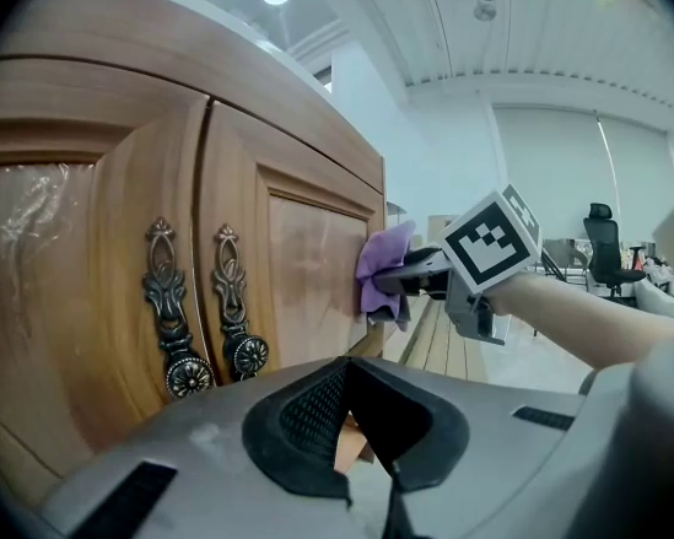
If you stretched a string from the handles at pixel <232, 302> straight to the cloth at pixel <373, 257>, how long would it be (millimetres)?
175 mm
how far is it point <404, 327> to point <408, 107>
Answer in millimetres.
2950 mm
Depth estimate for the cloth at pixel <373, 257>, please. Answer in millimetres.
233 mm
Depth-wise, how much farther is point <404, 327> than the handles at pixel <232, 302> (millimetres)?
181 mm
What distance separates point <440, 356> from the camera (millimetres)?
710 mm
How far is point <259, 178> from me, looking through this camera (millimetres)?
113 mm
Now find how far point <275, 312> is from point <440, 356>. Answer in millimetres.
839 mm
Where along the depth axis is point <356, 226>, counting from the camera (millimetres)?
241 mm
